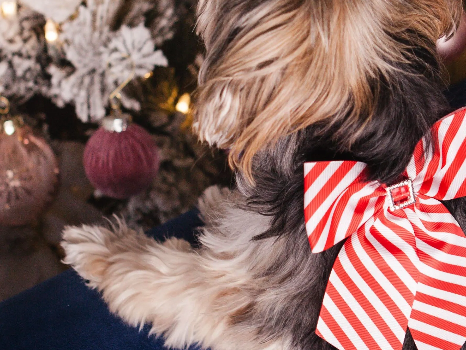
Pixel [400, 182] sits 59 cm from the camera.
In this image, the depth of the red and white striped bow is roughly 59 cm.
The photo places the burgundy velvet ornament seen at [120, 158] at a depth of 74 cm.
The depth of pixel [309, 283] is 62 cm.
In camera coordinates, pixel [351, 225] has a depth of 58 cm.
